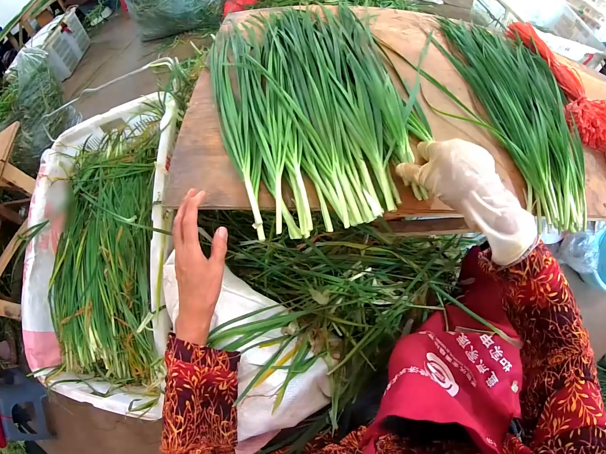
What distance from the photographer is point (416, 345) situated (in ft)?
0.965

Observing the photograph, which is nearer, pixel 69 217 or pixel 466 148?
pixel 466 148

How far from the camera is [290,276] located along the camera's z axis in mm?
491

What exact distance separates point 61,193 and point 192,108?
616 mm

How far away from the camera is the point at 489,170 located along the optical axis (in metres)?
0.241

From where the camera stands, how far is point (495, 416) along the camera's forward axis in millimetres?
236

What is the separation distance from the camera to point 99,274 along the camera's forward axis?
1.691 ft

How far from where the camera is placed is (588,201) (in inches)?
11.75

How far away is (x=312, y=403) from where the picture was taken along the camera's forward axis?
0.333 m

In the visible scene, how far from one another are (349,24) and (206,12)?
112.4cm

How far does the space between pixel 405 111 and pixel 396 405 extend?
338mm

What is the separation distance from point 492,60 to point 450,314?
0.467 metres

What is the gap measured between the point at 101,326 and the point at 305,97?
594 millimetres

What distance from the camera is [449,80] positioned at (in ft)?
1.277

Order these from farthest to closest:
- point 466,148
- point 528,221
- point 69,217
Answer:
point 69,217, point 466,148, point 528,221

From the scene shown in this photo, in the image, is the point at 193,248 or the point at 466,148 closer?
the point at 466,148

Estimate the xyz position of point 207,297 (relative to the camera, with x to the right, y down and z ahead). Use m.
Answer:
(-0.108, 0.080, 0.306)

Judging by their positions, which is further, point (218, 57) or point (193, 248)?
point (218, 57)

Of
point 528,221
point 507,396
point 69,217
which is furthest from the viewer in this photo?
point 69,217

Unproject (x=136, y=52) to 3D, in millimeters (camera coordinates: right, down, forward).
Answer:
(-976, -974, 1223)

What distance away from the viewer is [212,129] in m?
0.395

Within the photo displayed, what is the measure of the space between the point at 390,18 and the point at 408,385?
618mm

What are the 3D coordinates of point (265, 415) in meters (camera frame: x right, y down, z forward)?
(-0.051, 0.238, 0.308)
